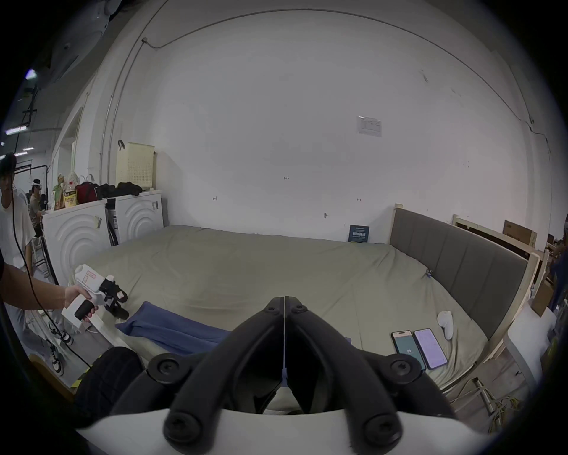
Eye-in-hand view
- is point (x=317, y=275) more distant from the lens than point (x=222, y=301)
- yep
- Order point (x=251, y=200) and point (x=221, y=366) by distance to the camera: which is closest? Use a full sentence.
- Looking at point (x=251, y=200) and point (x=221, y=366), the camera sits closer to point (x=221, y=366).
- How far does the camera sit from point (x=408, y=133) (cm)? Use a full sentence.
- Looking through the camera, point (x=408, y=133) is about 107.3 cm away.
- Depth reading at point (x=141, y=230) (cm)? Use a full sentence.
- The scene depth at point (x=141, y=230) is 114.8 cm.
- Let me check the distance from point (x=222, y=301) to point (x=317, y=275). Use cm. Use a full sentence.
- The Euclidean distance from point (x=222, y=301) to point (x=317, y=275) measures 43.6 cm.
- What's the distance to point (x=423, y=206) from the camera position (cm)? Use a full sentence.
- From the viewpoint of this photo, point (x=423, y=206) is 119.9 cm away.
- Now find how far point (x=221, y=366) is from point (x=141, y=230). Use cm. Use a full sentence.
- Between point (x=141, y=230) and point (x=221, y=366), the distance is 167.1 cm.
